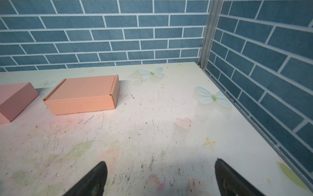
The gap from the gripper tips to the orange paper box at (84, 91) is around 27.8 cm.
